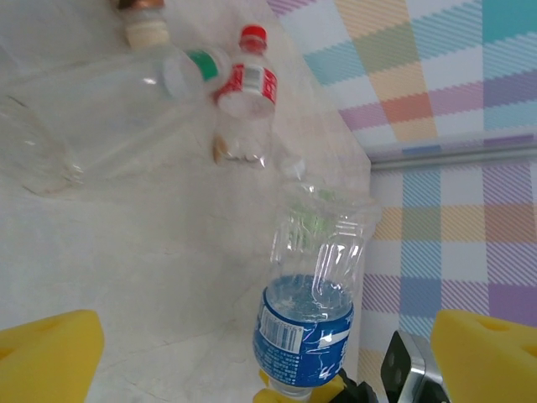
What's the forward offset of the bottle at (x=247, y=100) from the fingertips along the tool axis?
About 10.7 inches
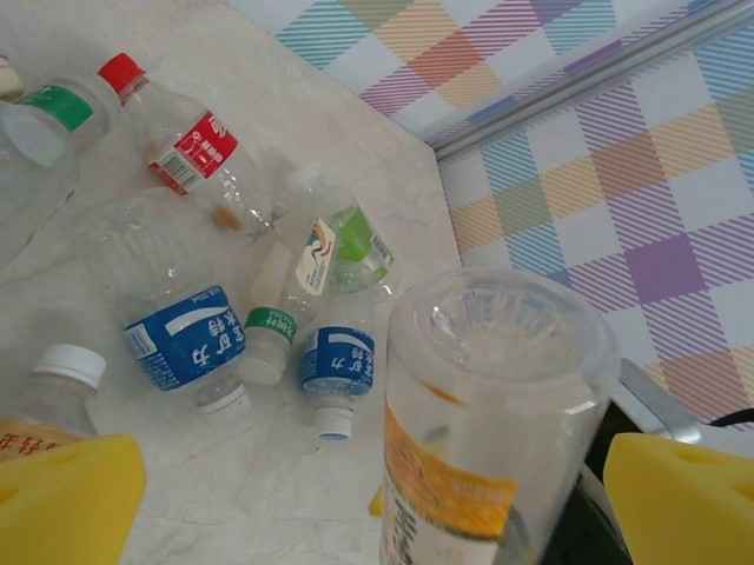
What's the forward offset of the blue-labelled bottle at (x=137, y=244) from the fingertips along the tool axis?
About 7.3 inches
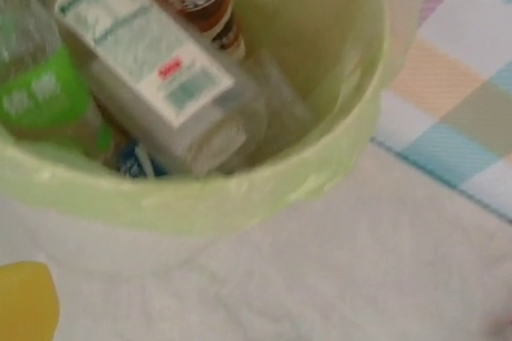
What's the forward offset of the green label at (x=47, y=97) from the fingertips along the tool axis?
About 6.0 inches
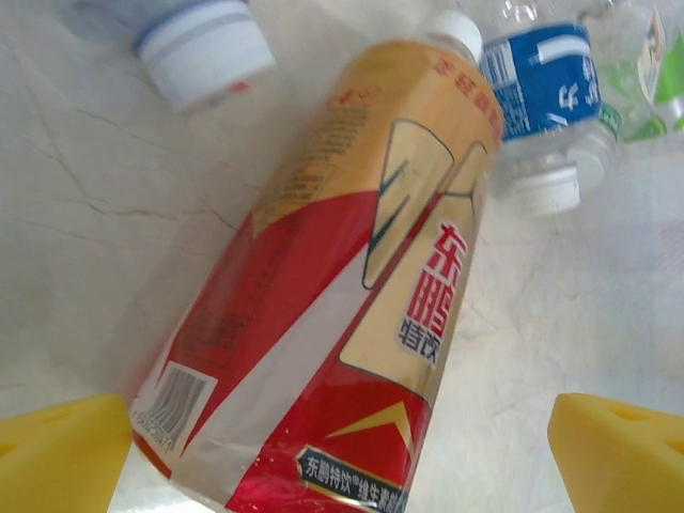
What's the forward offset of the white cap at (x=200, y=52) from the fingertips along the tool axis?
About 1.7 inches
